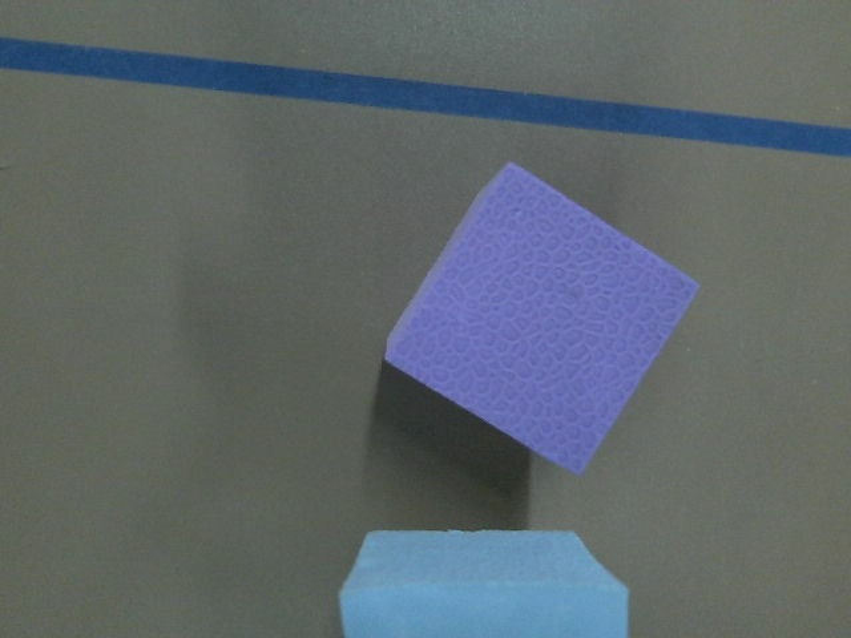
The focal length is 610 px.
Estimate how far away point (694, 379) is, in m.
0.225
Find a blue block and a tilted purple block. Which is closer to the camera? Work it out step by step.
Blue block: at (482, 598), depth ≈ 12.3 cm
Tilted purple block: at (547, 314), depth ≈ 15.9 cm
Comparison: 12.3 < 15.9
Closer to the camera: blue block
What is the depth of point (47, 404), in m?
0.213
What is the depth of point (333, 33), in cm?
20.9
